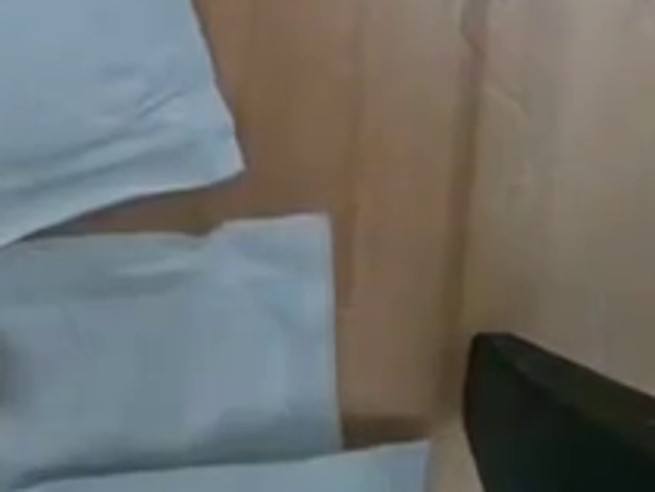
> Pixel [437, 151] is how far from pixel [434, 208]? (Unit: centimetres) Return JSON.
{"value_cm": 0.6}
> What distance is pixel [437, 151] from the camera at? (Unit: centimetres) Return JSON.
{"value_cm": 10.4}
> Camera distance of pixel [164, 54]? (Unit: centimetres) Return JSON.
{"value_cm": 9.5}
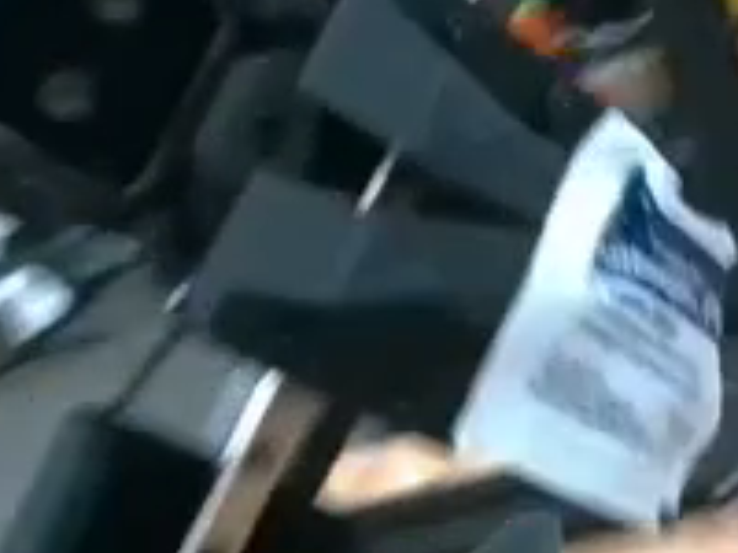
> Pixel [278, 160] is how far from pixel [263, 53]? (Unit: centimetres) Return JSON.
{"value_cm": 2.1}
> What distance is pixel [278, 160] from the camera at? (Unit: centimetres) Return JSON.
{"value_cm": 20.6}
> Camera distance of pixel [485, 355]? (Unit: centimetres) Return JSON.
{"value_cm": 16.7}
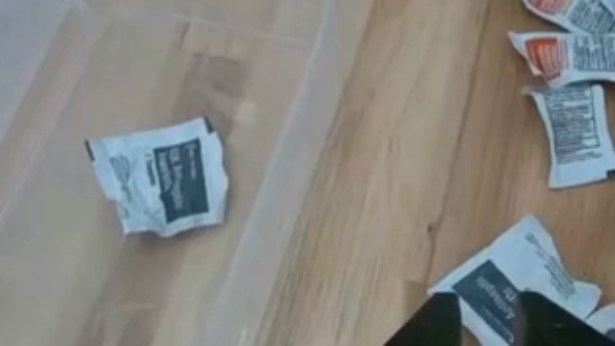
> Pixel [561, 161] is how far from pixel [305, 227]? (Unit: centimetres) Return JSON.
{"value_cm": 11.1}
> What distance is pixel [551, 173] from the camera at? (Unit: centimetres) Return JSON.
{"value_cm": 25.3}
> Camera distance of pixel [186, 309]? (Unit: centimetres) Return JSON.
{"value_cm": 26.2}
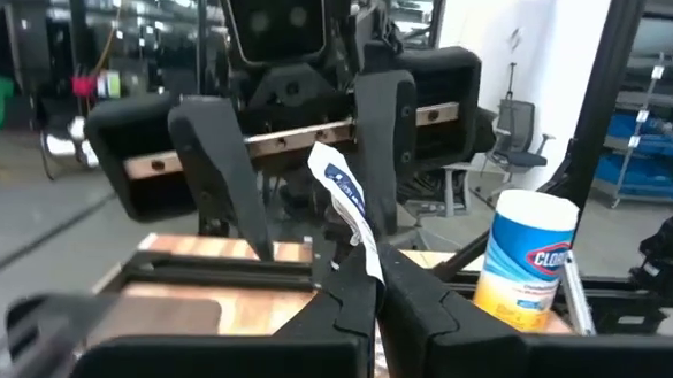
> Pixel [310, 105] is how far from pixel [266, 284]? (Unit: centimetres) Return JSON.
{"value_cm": 49.7}
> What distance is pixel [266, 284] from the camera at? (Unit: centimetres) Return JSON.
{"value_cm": 62.7}
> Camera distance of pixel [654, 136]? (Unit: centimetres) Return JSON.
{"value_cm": 406.3}
